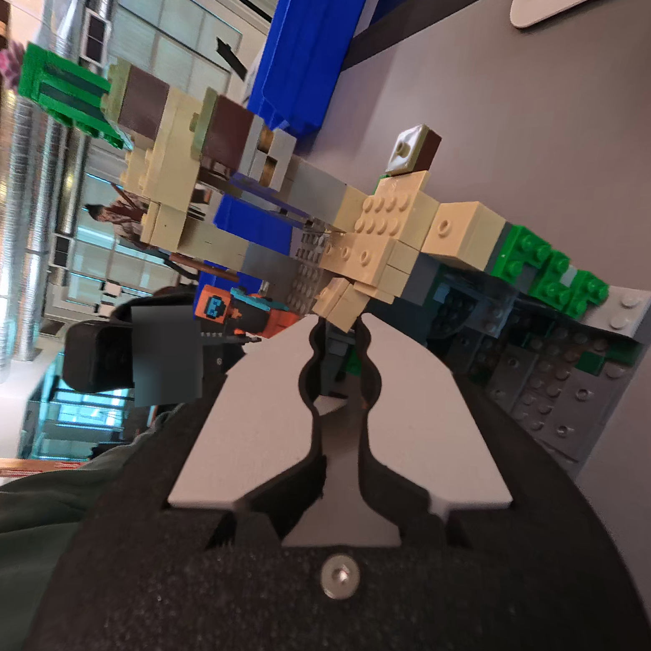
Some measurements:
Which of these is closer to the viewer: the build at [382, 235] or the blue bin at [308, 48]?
The build.
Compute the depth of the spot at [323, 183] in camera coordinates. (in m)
0.12 m.
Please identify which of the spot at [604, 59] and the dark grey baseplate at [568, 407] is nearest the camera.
The dark grey baseplate at [568, 407].
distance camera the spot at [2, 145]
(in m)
4.23 m.
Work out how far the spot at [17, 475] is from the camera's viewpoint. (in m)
4.34 m.
